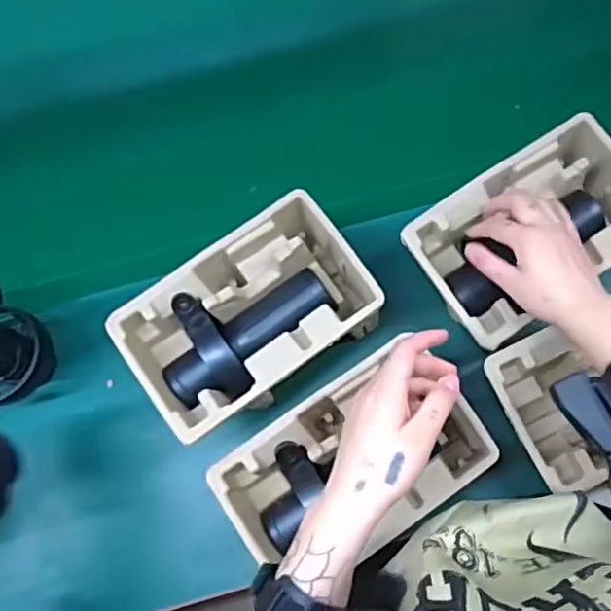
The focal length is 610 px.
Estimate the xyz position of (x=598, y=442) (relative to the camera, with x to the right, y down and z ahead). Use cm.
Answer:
(22.9, 10.6, 43.1)

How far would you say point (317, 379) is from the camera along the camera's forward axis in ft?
2.152

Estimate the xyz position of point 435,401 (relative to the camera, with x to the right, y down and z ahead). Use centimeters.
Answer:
(9.4, 6.7, 41.1)

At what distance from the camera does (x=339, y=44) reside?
921 millimetres

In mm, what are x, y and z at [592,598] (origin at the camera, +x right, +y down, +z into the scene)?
(133, 136, 253)

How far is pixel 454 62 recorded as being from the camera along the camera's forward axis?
0.899m

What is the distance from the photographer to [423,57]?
90.9cm

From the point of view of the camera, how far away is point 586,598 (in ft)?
0.836

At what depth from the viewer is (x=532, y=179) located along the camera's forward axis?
1.931 ft

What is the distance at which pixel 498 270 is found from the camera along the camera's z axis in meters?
0.518

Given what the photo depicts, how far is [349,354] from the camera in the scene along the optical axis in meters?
0.662

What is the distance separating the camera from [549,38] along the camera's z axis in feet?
2.736
